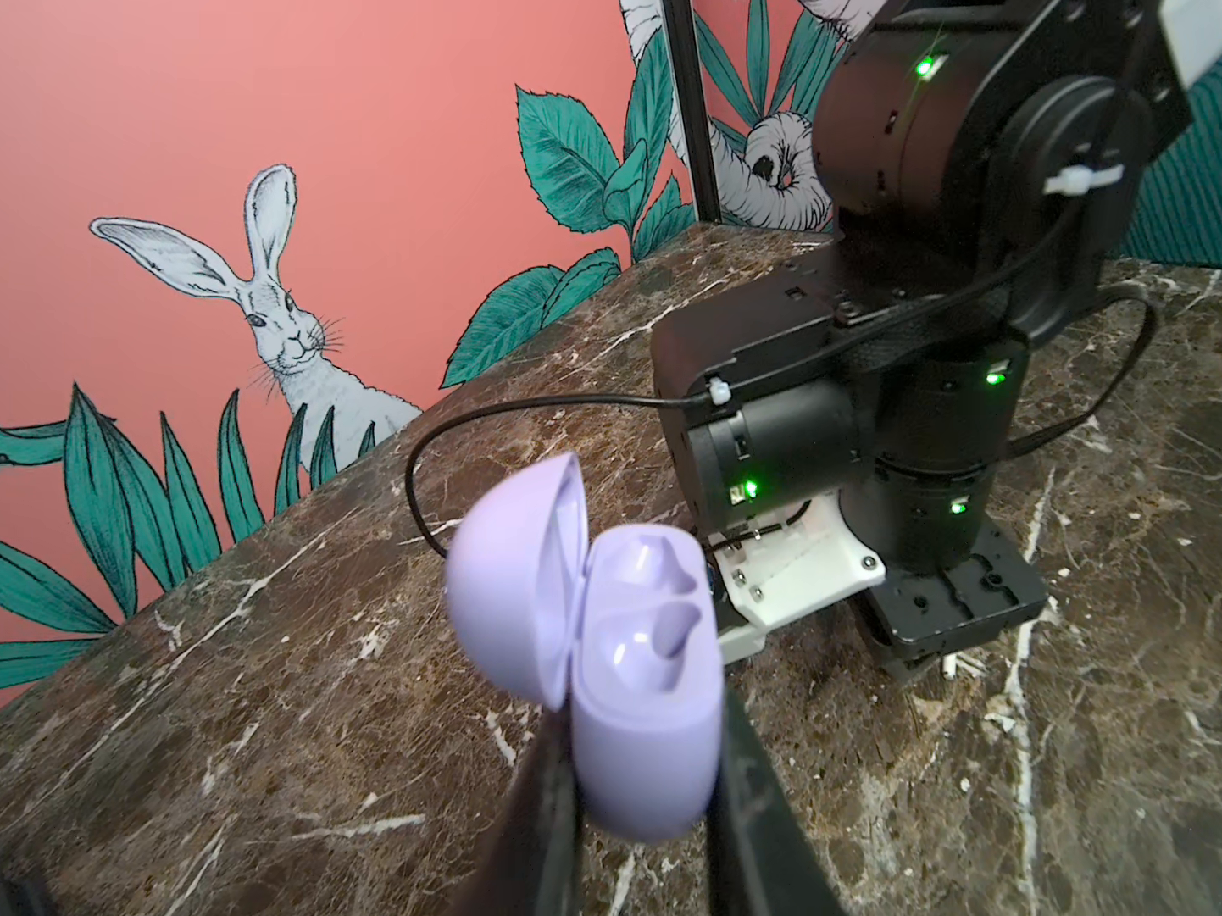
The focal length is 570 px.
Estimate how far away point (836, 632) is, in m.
0.355
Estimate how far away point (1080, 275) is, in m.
0.154
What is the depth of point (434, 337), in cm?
72.5
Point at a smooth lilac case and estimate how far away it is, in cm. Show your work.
Pixel: (595, 653)
Edge pixels: (536, 701), (705, 571)
Size in pixels = √((705 − 536)² + (701 − 571)²) = 213 px
Actual size ≈ 2.8 cm
Distance from the camera = focal length × actual size ÷ size in pixels = 570 × 2.8 ÷ 213 = 7.5 cm
